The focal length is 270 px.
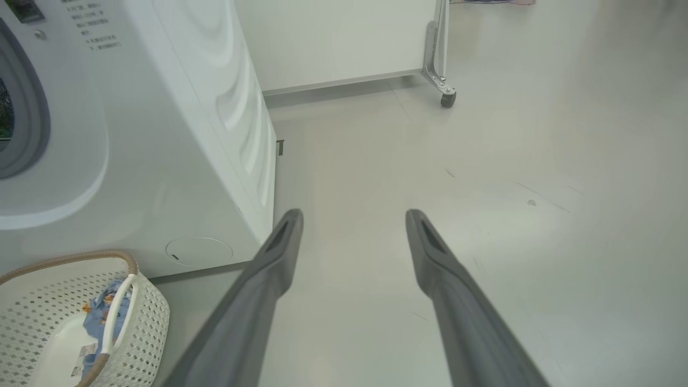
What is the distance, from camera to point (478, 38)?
138.4 cm

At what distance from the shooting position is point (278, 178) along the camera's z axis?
0.731 metres

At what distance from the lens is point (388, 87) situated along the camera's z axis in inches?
41.66

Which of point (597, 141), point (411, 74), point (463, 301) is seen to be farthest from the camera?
point (411, 74)

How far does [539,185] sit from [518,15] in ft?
5.447

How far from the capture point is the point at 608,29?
1.401 metres

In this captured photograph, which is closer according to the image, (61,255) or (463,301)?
(463,301)

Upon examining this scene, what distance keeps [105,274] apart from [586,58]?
181.4 cm

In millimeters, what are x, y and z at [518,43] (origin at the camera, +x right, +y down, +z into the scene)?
(889, -757, 1302)

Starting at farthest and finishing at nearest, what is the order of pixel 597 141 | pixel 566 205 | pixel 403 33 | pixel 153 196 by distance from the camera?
pixel 403 33 → pixel 597 141 → pixel 566 205 → pixel 153 196

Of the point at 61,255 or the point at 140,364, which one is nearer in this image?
the point at 140,364

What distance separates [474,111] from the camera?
0.893 meters

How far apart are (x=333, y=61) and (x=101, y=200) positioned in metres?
0.785

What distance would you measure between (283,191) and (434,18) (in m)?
0.768

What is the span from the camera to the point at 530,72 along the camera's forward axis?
41.98 inches

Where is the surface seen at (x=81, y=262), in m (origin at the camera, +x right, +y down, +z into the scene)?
(-0.433, 0.115, 0.418)

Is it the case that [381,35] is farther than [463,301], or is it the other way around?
[381,35]

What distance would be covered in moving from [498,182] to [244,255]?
24.42 inches

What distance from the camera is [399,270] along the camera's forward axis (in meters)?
0.516

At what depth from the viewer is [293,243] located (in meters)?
0.092

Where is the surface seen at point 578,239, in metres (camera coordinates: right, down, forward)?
(0.486, 0.098, 0.531)

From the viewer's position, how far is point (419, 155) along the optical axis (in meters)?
0.760

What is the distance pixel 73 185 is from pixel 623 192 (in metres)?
1.072
